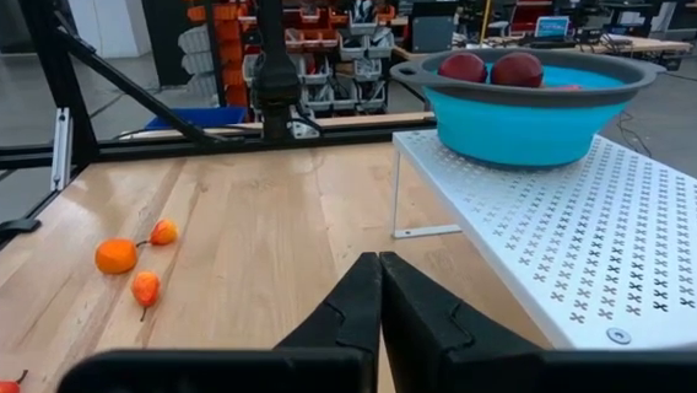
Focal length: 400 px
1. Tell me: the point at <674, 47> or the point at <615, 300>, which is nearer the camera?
point at <615, 300>
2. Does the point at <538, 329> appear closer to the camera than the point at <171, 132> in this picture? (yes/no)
Yes
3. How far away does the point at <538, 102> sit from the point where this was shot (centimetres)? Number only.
30.0
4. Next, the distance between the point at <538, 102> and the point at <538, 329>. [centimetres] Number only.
21.4
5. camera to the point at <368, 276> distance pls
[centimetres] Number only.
8.7
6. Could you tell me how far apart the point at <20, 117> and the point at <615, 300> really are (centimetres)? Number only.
428.6
